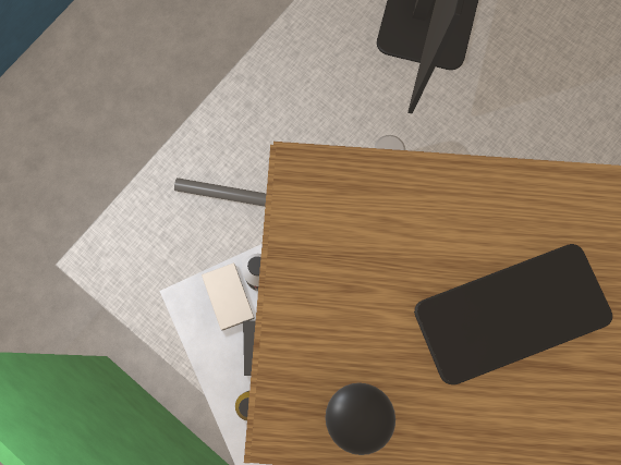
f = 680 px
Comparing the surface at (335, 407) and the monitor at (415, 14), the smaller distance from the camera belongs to the surface at (335, 407).
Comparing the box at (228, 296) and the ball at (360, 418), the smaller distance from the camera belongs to the ball.
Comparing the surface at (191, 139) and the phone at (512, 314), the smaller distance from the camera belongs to the phone at (512, 314).
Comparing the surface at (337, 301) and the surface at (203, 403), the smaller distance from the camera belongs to the surface at (337, 301).
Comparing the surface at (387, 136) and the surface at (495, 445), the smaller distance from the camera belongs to the surface at (495, 445).
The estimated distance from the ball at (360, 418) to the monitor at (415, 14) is 969 mm.
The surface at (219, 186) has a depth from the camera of 1225 mm.
